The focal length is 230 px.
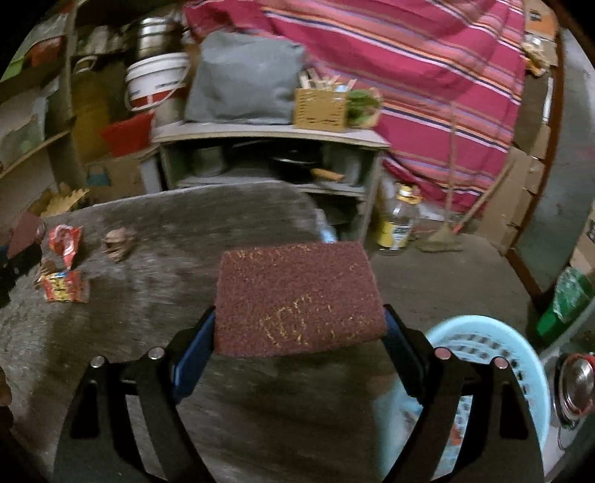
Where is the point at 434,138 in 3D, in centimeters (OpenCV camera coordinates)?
(70.1, -54.3, 93.2)

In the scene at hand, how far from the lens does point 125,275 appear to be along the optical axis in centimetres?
23.5

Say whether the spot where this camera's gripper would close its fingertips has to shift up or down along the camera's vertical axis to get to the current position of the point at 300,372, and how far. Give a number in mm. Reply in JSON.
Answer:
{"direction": "down", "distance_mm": 68}

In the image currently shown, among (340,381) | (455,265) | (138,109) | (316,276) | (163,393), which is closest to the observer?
(163,393)

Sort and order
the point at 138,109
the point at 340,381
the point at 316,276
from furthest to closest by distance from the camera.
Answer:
the point at 138,109 > the point at 340,381 > the point at 316,276

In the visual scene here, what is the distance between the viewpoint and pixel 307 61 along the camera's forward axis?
22.65 inches

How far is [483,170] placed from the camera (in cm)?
97.7

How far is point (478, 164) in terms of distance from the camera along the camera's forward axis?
95.9cm

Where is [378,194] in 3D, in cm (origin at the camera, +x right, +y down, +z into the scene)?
(37.9, -23.7, 102.2)

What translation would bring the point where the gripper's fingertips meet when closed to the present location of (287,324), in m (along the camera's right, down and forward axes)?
(-0.006, 0.000, -0.028)

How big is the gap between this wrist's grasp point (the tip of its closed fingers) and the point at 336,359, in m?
0.083

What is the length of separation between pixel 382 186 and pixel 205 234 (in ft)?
3.059

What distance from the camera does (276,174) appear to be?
0.787 meters

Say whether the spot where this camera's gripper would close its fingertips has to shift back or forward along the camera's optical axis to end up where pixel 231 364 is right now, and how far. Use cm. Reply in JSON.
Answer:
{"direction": "forward", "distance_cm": 4.0}

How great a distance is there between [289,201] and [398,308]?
0.686 metres

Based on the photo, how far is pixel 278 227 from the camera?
1.033ft

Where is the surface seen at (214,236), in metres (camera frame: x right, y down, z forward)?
(-0.114, -0.011, 0.298)

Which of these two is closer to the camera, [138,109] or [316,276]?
[316,276]

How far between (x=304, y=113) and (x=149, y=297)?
63.0cm

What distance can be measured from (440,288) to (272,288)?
1038 millimetres

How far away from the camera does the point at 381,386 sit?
156mm

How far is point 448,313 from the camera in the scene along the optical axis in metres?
0.788

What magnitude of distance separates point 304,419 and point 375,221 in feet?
3.401

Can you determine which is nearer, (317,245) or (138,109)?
(317,245)

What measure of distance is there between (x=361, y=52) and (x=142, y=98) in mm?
941

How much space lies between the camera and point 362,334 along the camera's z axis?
0.318 feet

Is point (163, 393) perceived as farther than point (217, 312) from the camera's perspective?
No
